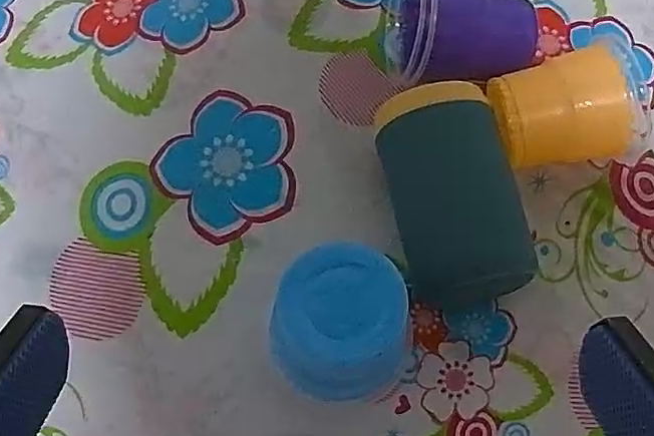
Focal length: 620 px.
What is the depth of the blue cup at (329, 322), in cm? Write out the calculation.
Real span ≈ 5.6 cm
Opposite edges: (270, 322), (407, 322)
Apparent span = 407 - 270 = 137 px
Distance from the camera = focal length * real span / apparent span = 620 * 5.6 / 137 = 25.3 cm
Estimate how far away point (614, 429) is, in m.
0.09
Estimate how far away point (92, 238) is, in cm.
33.8
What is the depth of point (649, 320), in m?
0.31
